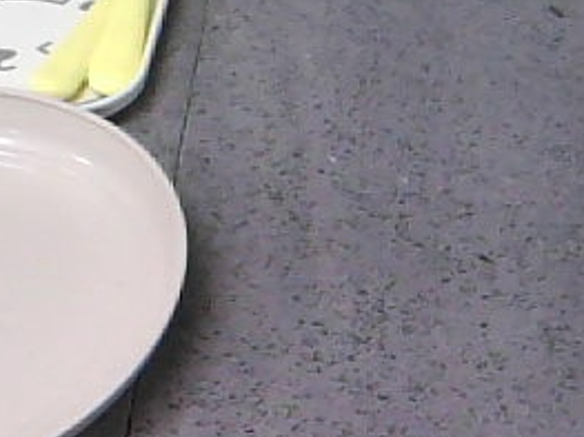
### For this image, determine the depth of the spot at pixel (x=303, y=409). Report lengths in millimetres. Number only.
360

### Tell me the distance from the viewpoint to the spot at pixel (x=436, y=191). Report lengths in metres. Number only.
0.443

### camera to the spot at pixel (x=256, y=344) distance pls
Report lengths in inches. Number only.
15.0

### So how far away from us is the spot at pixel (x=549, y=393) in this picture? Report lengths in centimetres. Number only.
36.7

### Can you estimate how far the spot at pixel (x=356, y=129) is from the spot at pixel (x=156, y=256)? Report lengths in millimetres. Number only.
124

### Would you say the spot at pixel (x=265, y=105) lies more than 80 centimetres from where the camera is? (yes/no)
no

